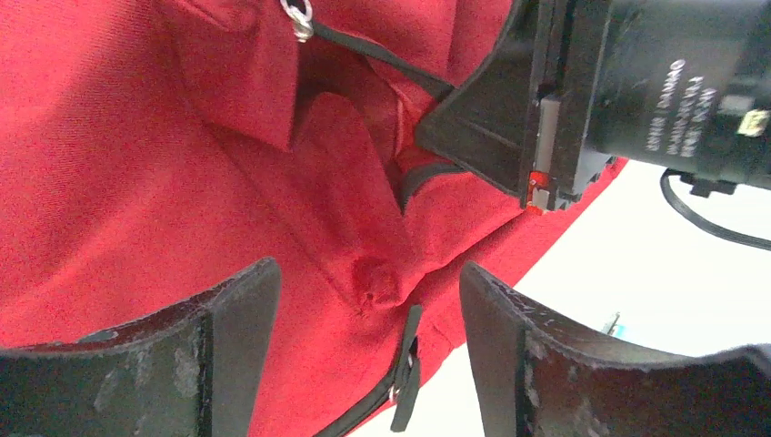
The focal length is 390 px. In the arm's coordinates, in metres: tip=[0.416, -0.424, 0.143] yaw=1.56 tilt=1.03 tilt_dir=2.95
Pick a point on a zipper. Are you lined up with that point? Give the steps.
Zipper: at (397, 387)
Going straight down, the gripper lands at: (339, 267)
Offset right in the image ≈ 0.035 m
Offset up in the image ≈ -0.067 m
Image right, in the arm's axes = (cos(yaw), sin(yaw)) = (cos(1.56), sin(1.56)) = (0.011, 1.000)
Image up, in the arm's axes = (-sin(yaw), cos(yaw)) = (-1.000, 0.011)
Move = offset right * image right + offset up * image up = 0.035 * (0.011, 1.000) + (-0.067) * (-1.000, 0.011) = (0.067, 0.034) m
Goal = tip + move = (0.416, -0.424) + (0.067, 0.034) = (0.483, -0.390) m
Length of the move = sqrt(0.067^2 + 0.034^2) = 0.075 m
Lined up (within 0.02 m)? 0.075 >= 0.02, so no
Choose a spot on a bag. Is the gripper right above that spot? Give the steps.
Bag: at (210, 150)
Going straight down, the gripper lands at: (339, 267)
Offset right in the image ≈ -0.067 m
Offset up in the image ≈ 0.055 m
Image right, in the arm's axes = (cos(yaw), sin(yaw)) = (cos(1.56), sin(1.56)) = (0.011, 1.000)
Image up, in the arm's axes = (-sin(yaw), cos(yaw)) = (-1.000, 0.011)
Move = offset right * image right + offset up * image up = -0.067 * (0.011, 1.000) + 0.055 * (-1.000, 0.011) = (-0.056, -0.066) m
Goal = tip + move = (0.416, -0.424) + (-0.056, -0.066) = (0.360, -0.490) m
Length of the move = sqrt((-0.056)^2 + (-0.066)^2) = 0.087 m
Lined up (within 0.02 m)? 0.087 >= 0.02, so no
